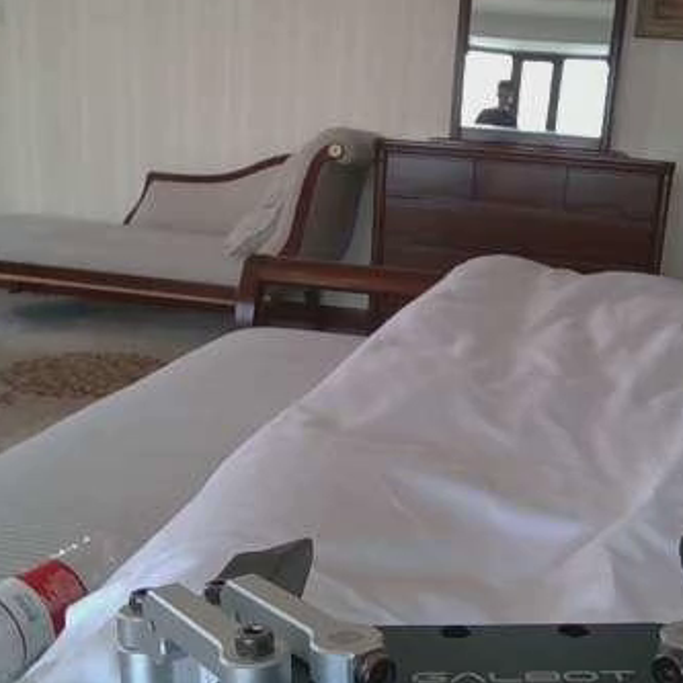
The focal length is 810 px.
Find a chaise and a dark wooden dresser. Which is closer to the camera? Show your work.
Chaise: pixel (193, 226), depth ≈ 366.1 cm
Dark wooden dresser: pixel (581, 210), depth ≈ 312.1 cm
Compare the depths: 312.1 < 366.1
Answer: dark wooden dresser
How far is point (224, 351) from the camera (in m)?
1.530
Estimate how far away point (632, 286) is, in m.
1.479
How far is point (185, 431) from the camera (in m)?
1.124
